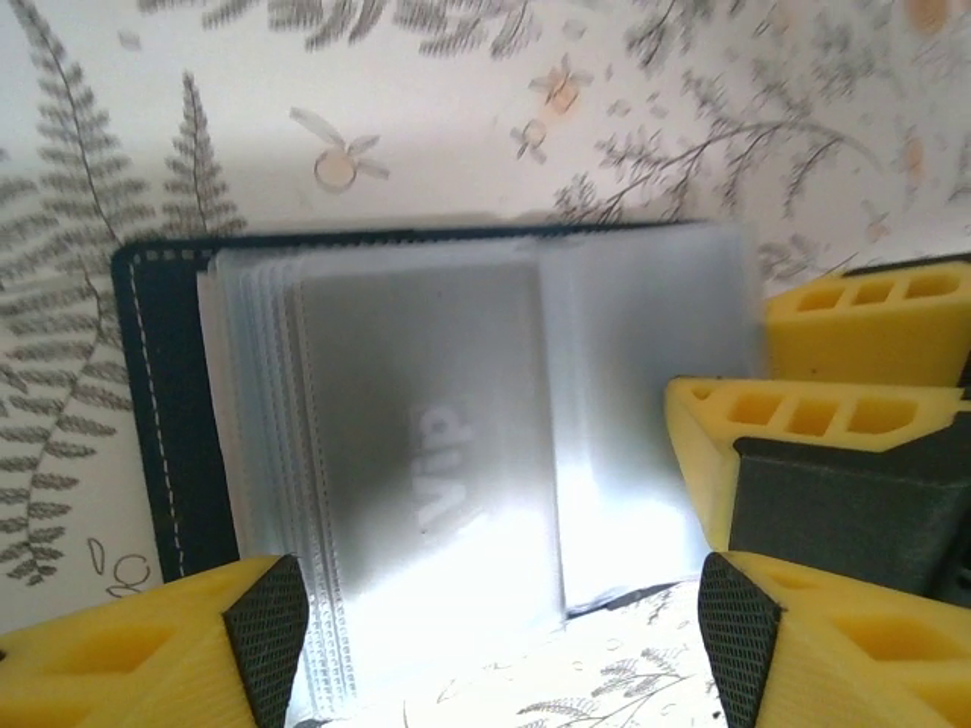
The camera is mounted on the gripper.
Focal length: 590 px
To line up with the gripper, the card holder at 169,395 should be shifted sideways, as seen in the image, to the right.
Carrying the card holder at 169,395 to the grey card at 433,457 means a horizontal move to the right in the frame.
